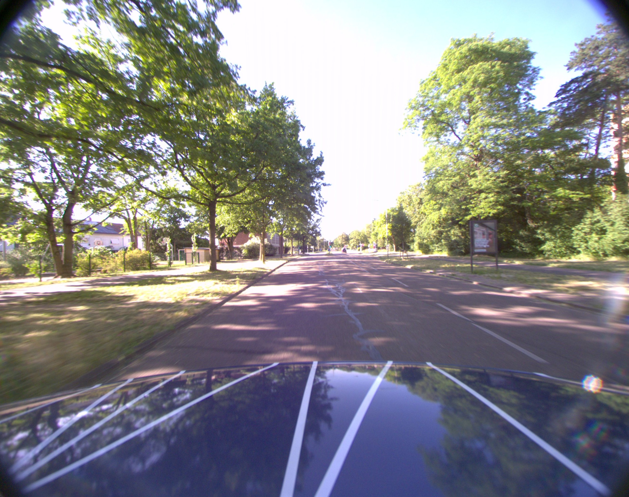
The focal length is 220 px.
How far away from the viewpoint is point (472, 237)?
12706 millimetres

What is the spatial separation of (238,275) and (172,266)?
12.4 meters

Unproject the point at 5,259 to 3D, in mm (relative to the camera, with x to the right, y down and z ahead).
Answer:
(-28925, 829, 20620)

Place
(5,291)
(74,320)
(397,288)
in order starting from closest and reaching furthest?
(74,320) < (397,288) < (5,291)

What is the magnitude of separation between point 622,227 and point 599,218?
135 centimetres

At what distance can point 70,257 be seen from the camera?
593 inches

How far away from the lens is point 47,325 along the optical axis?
16.7ft

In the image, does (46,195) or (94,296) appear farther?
(46,195)

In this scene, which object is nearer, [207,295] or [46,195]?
[207,295]

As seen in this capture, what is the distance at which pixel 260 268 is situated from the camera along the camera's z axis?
19026 millimetres

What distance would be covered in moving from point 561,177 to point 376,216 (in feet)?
154

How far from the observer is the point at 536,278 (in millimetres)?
10302

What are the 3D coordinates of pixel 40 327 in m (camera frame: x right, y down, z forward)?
(-6.26, 1.73, 5.03)

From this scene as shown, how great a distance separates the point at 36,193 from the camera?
14.6 m

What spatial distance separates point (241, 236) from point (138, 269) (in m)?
37.4

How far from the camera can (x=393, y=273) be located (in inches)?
568

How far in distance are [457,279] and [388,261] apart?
14830 millimetres

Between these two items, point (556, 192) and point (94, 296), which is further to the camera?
point (556, 192)

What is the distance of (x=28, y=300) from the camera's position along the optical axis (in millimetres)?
8259

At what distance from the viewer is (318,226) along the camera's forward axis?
72.8 metres

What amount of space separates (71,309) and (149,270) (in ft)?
46.2

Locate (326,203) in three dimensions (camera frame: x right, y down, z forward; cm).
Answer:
(138, -622, 2902)

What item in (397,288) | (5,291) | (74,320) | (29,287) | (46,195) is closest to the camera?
(74,320)
